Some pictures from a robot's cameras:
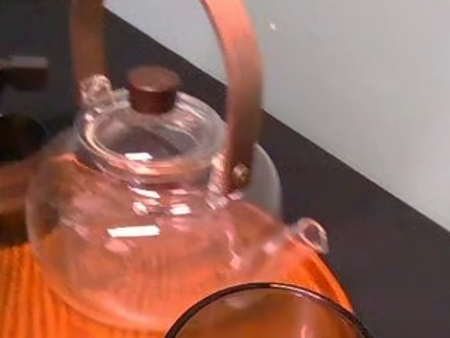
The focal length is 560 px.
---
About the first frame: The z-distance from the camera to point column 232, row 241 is twenty-seven centimetres.
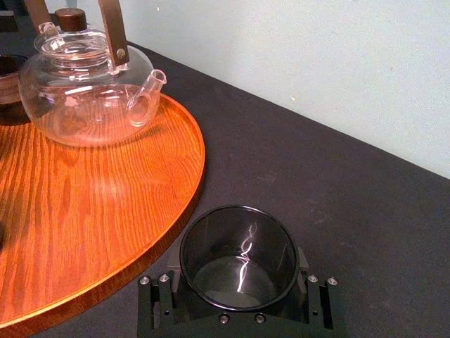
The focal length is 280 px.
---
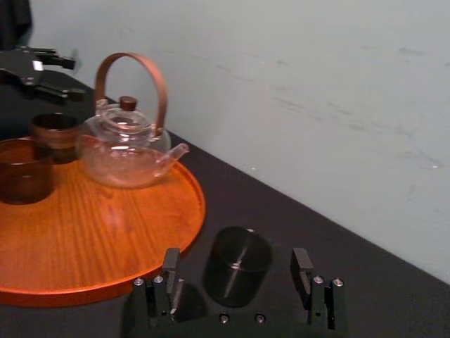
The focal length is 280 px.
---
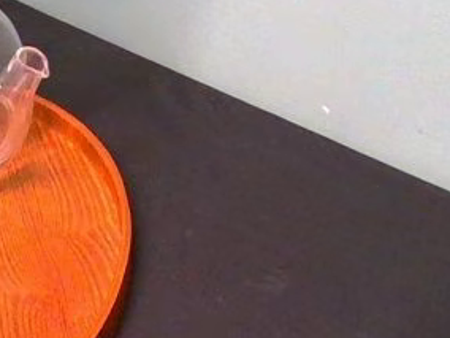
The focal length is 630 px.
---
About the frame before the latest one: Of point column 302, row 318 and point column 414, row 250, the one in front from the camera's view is point column 302, row 318.
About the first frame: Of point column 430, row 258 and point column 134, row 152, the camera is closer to point column 134, row 152.
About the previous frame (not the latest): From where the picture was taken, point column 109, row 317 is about twenty-five centimetres away.
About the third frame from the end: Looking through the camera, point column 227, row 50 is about forty-three centimetres away.
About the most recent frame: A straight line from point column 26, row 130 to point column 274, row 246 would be fourteen centimetres long.
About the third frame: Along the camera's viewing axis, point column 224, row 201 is forty-seven centimetres out.
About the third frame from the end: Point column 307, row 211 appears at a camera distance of twenty-six centimetres.
